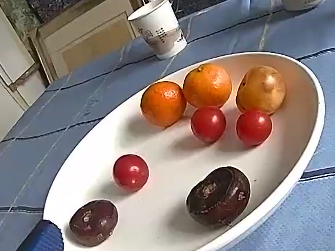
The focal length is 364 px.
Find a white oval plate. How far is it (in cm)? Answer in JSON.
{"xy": [283, 185], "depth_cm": 19.4}
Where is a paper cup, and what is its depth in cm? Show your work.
Pixel: (159, 28)
Opposite edges: (142, 37), (177, 20)
Size in pixels = √((177 − 142)² + (37 − 20)²) = 39 px
Physical size ≈ 6.0 cm
Distance = focal length × physical size / size in pixels = 364 × 6.0 / 39 = 56.0 cm
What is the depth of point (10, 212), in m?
0.410
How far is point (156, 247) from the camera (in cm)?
24.0
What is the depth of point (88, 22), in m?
1.444
